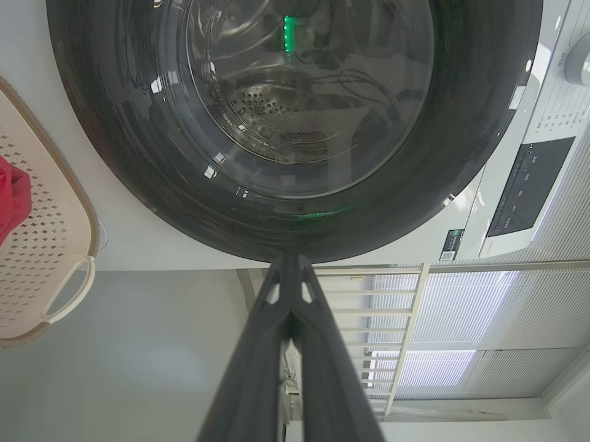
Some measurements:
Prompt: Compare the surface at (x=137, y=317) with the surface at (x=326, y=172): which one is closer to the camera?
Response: the surface at (x=326, y=172)

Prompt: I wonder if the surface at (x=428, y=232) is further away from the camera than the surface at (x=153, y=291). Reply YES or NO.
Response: NO

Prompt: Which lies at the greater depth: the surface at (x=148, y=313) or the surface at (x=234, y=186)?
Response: the surface at (x=148, y=313)

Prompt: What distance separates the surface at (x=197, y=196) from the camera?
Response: roughly 398 mm

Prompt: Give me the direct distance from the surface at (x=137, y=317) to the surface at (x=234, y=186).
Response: roughly 567 mm

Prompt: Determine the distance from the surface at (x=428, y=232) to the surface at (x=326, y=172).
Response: roughly 186 mm

